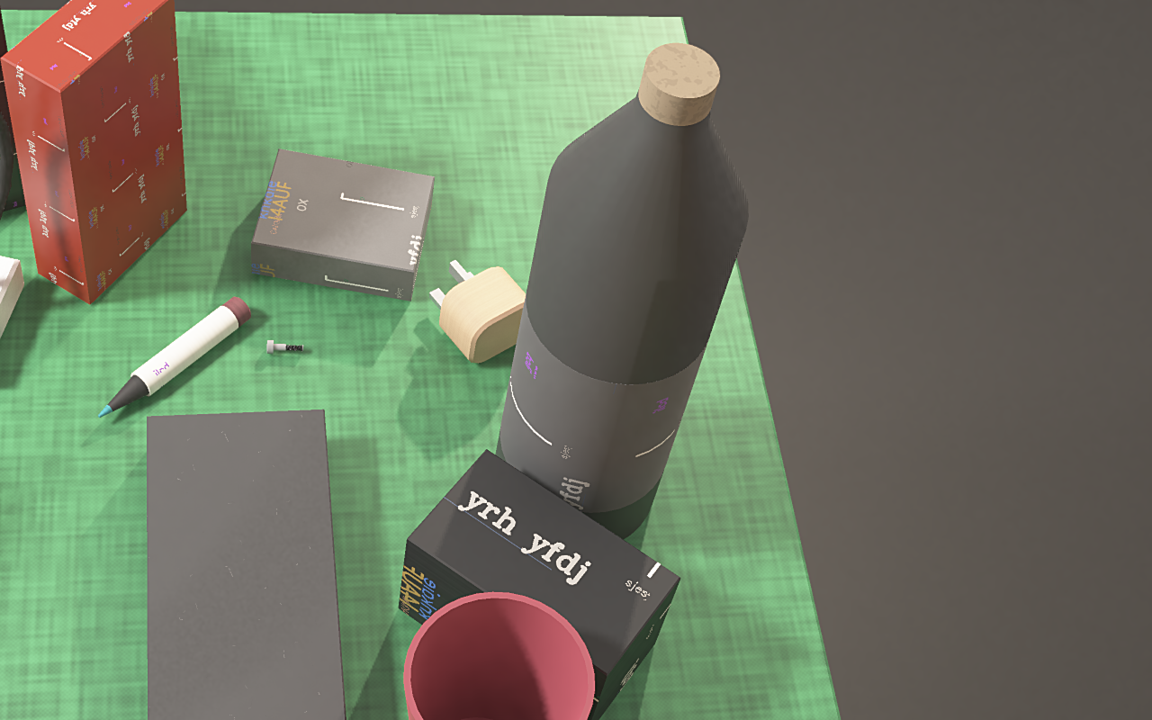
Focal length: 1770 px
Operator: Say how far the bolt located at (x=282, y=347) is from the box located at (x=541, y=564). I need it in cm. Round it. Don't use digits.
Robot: twenty-two centimetres
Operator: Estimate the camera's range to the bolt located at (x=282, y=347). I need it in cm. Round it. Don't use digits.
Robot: ninety-seven centimetres
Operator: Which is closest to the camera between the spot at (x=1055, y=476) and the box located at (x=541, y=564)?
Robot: the box located at (x=541, y=564)
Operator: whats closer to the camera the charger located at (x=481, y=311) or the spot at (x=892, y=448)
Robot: the charger located at (x=481, y=311)
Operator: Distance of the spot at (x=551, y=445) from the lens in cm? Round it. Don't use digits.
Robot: eighty-five centimetres
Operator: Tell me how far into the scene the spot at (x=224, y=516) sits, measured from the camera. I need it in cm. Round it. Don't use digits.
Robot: eighty-seven centimetres
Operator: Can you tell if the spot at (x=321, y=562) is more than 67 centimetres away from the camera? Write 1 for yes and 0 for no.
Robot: 1
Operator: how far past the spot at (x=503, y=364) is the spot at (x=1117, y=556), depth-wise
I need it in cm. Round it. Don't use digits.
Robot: one hundred nine centimetres
